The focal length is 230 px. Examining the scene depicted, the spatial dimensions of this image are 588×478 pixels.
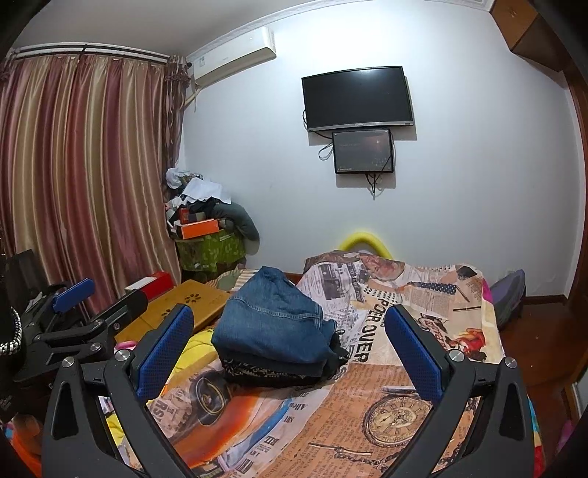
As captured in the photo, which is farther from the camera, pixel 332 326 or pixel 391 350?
pixel 332 326

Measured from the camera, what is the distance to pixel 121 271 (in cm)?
134.3

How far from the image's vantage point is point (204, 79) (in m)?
1.661

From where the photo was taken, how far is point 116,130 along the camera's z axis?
1252 millimetres

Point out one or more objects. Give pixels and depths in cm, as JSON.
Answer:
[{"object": "newspaper-print bedspread", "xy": [368, 405], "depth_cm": 33.1}]

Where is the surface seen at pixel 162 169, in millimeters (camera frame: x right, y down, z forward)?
(-1139, -680, 1786)

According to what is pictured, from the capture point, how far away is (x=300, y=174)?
1.620 meters

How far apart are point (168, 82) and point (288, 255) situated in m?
2.077

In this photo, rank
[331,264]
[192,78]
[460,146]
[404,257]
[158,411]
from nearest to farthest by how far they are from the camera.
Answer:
[158,411]
[331,264]
[460,146]
[404,257]
[192,78]

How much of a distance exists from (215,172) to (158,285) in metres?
1.223

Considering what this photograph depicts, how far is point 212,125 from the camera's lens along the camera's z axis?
1.824m

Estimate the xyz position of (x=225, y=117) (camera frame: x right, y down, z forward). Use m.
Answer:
(-0.545, -1.119, 1.749)

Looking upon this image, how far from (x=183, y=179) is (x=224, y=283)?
3.976ft

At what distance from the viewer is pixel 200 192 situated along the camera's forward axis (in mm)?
1624

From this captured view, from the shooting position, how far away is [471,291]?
0.623m

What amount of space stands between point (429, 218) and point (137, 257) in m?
2.147

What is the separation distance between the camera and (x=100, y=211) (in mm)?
1199

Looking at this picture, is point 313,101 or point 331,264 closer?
point 331,264
